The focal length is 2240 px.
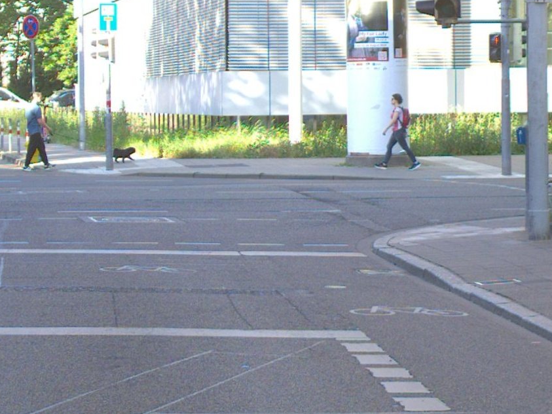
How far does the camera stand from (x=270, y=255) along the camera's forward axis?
23.2m

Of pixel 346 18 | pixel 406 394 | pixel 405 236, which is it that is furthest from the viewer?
pixel 346 18

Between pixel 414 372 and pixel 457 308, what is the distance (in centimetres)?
457

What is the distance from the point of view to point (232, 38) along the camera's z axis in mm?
61371

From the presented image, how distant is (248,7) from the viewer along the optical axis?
58537 mm

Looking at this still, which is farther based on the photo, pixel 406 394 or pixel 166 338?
pixel 166 338

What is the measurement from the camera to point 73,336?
14.8 m

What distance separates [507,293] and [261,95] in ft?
133

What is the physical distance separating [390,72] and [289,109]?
36.3 feet

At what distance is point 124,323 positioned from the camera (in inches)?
623

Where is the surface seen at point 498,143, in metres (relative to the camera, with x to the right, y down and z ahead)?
(5.20, -1.47, 52.37)

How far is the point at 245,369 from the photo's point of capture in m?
13.2

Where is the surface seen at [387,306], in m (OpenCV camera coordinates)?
(0.88, 0.78, 17.85)

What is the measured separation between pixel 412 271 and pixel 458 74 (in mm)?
37920

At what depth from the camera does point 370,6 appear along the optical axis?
48.1m

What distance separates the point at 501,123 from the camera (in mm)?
53484

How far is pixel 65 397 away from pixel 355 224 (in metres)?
16.7

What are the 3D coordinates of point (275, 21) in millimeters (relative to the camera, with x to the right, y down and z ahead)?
(-26, -4825, 58765)

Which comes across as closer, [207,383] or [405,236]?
[207,383]

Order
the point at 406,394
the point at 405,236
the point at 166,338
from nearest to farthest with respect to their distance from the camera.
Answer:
the point at 406,394
the point at 166,338
the point at 405,236

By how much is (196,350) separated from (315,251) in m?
9.82

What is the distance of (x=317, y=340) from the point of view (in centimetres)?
1497

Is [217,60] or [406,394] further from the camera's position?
[217,60]
